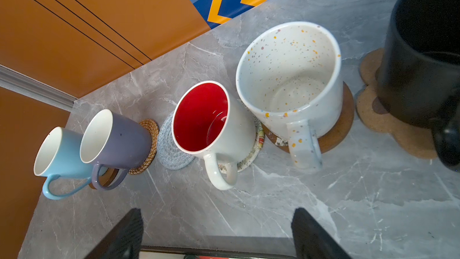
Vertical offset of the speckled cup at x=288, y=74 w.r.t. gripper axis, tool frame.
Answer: Approximately 12 mm up.
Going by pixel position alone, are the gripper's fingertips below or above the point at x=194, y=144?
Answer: The gripper's fingertips appear below the point at x=194, y=144 in the image.
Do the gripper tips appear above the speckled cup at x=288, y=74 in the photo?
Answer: No.
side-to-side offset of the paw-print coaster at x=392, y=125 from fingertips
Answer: Best guess: 176 mm to the right.
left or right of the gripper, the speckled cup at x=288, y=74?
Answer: Right, as far as I can tell.
